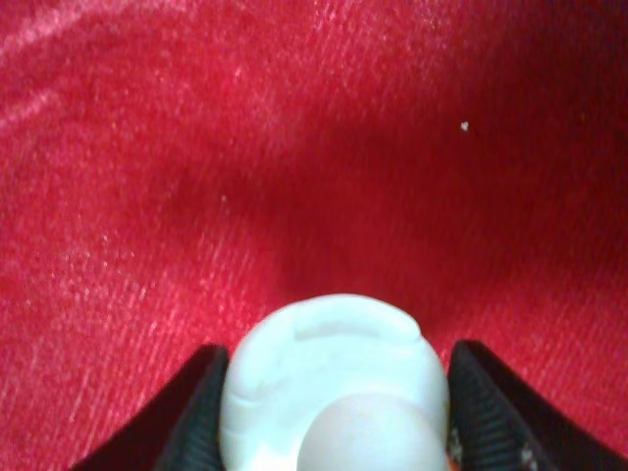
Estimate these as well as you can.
range to the point at (x=608, y=340): 161mm.
the point at (x=524, y=392) observed depth: 91mm.
camera depth of the point at (x=471, y=443): 102mm.
measured depth of the point at (x=22, y=257): 150mm.
lens-to-point at (x=529, y=308) distance: 158mm.
